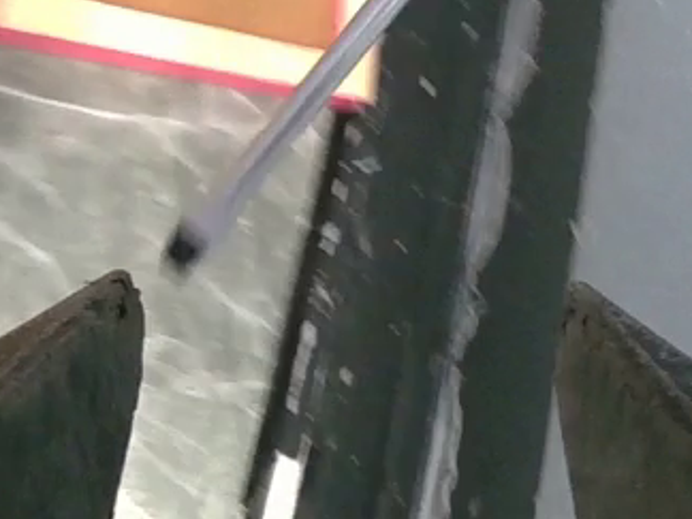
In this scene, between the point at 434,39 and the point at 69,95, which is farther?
the point at 434,39

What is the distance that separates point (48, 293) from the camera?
0.960ft

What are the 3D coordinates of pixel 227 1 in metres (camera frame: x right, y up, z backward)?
(-0.040, 0.089, -0.312)

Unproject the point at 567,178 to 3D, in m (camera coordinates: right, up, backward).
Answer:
(0.096, 0.036, -0.395)

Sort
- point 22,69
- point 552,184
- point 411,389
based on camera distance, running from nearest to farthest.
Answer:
point 22,69 < point 411,389 < point 552,184

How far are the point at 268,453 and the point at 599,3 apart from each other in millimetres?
247

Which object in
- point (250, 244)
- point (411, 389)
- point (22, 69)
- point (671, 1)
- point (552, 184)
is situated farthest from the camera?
point (671, 1)

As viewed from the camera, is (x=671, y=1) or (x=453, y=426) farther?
(x=671, y=1)

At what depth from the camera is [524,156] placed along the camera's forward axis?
0.384 m

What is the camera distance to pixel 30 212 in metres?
0.291

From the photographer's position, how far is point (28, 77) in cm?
29.1

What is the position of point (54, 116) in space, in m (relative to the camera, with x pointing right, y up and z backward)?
(-0.093, 0.046, -0.295)

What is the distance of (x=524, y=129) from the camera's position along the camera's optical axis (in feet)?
1.261

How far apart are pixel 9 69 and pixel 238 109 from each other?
3.03 inches

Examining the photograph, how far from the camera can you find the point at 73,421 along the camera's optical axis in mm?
118

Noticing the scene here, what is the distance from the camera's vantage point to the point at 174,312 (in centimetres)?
31.2

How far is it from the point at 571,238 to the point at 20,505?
32.2cm

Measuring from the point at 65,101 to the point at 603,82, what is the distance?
0.778ft

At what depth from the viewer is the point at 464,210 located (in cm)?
37.0

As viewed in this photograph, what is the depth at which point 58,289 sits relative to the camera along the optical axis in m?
0.295

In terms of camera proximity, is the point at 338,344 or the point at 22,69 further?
the point at 338,344

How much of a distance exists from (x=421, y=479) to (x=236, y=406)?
80 mm

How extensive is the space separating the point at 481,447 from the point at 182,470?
119mm
